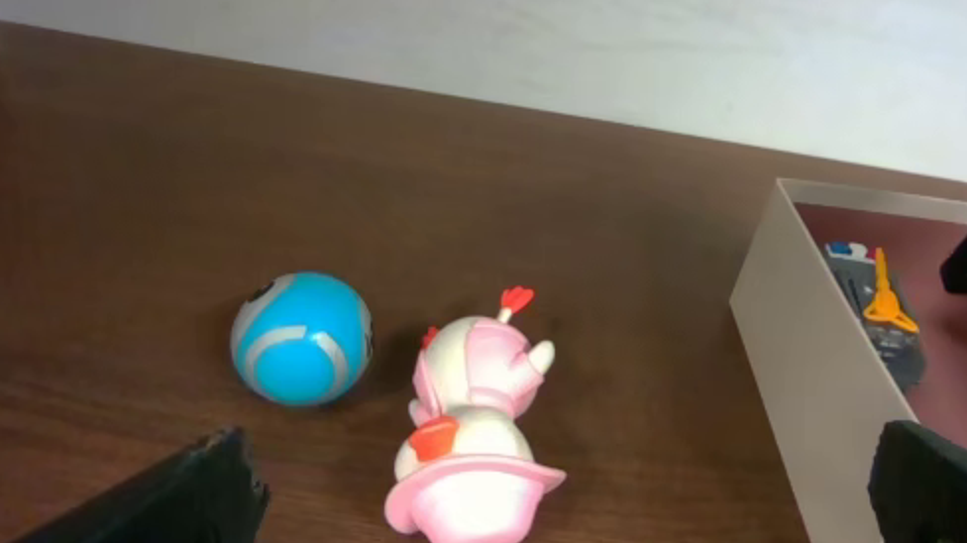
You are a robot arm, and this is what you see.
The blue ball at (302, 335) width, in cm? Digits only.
5.6
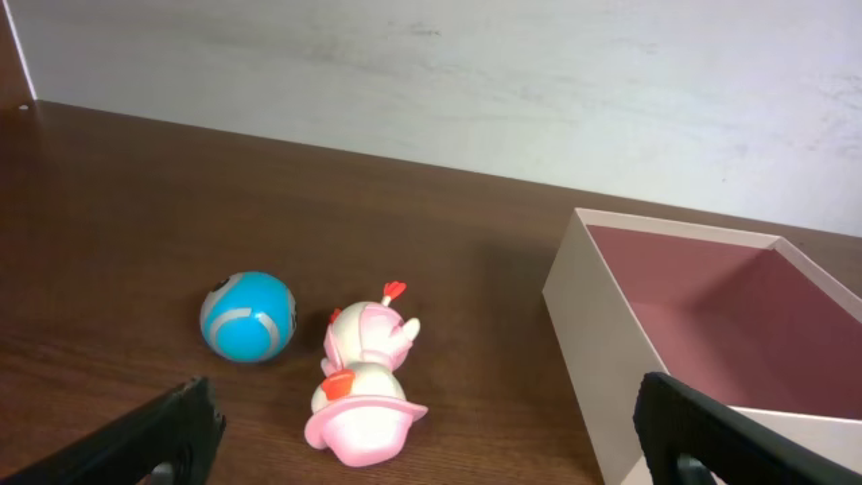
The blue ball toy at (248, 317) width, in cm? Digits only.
5.6
